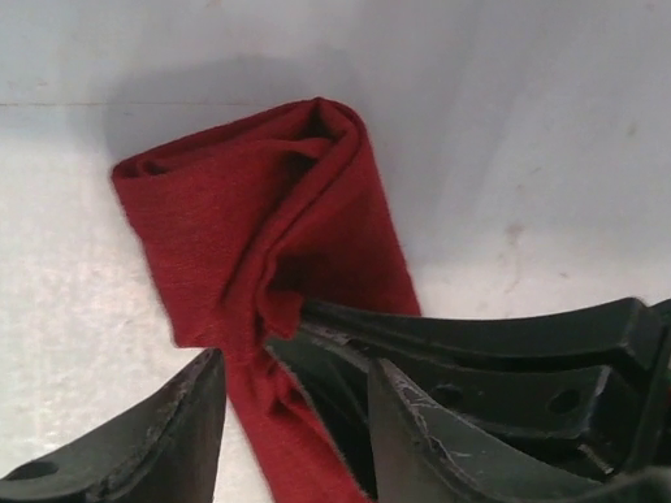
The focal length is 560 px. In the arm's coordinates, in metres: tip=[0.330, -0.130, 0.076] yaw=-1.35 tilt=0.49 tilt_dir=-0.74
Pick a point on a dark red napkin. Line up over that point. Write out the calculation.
Dark red napkin: pixel (256, 208)
Spot straight below the gripper: (218, 253)
Error right in the image ≈ 0.007 m
Error up in the image ≈ 0.026 m
Image right, in the arm's axes = (cos(yaw), sin(yaw)) = (cos(-1.35), sin(-1.35)) = (0.219, -0.976)
Image up, in the arm's axes = (-sin(yaw), cos(yaw)) = (0.976, 0.219)
Move = error right × image right + error up × image up = 0.007 × (0.219, -0.976) + 0.026 × (0.976, 0.219) = (0.027, -0.001) m
Target = tip + move = (0.330, -0.130) + (0.027, -0.001) = (0.357, -0.131) m
Distance to move = √(0.027² + (-0.001)²) = 0.027 m
Already lined up (within 0.02 m)? 0.027 ≥ 0.02, so no
